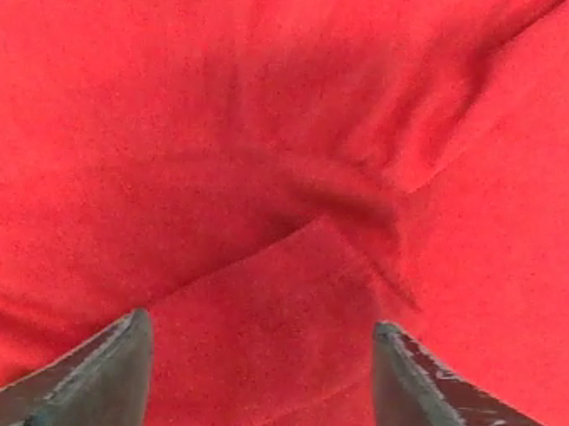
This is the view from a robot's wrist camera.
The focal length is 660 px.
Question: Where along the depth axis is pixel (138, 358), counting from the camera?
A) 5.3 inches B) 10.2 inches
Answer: A)

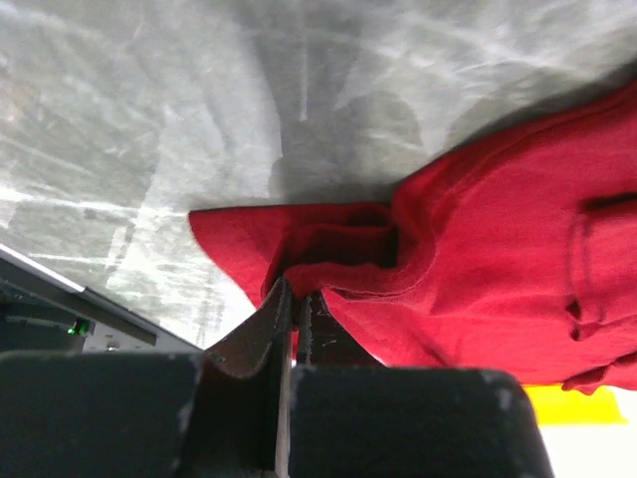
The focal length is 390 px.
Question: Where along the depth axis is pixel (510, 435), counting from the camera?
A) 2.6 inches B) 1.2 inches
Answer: B)

